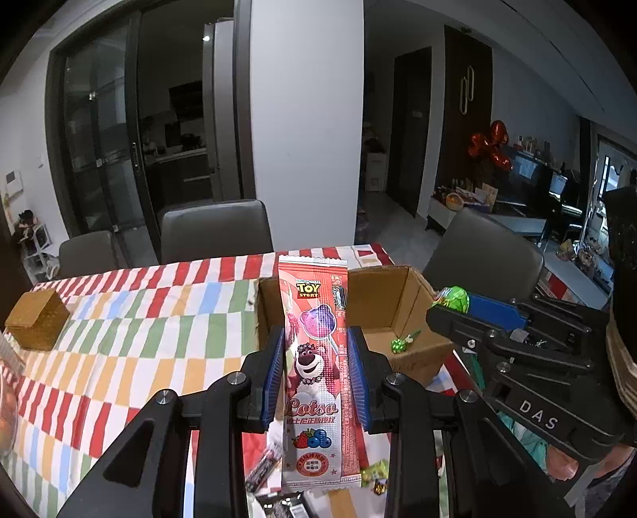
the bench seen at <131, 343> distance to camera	1.3 feet
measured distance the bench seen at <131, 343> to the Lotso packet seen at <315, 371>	1.6 feet
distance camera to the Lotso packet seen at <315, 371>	0.3 feet
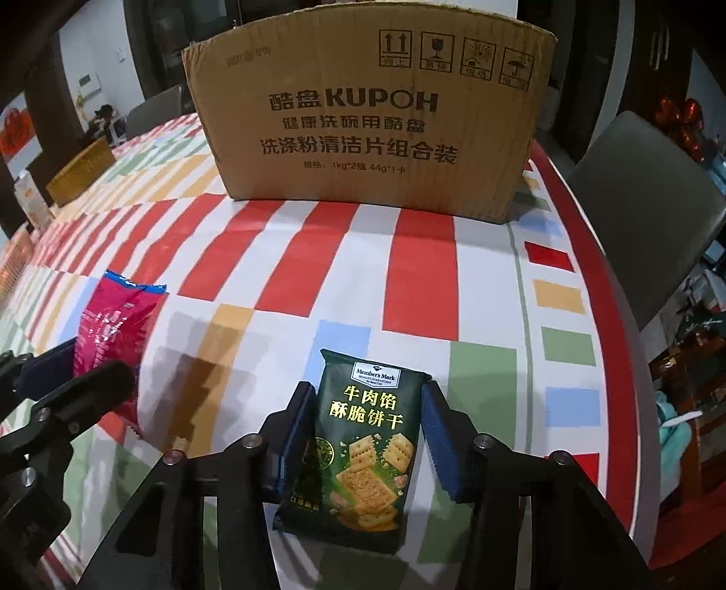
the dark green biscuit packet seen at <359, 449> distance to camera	0.3 feet
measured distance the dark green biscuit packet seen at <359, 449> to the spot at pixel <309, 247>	0.4 feet
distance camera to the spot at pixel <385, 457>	0.3 feet
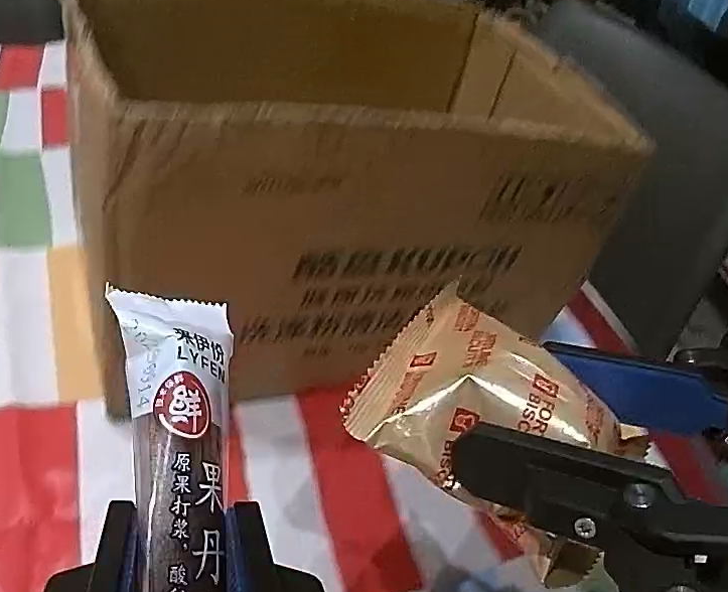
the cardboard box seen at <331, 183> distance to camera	0.6 feet
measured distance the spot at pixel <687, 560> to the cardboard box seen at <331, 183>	0.5 feet
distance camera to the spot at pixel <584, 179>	0.8 feet
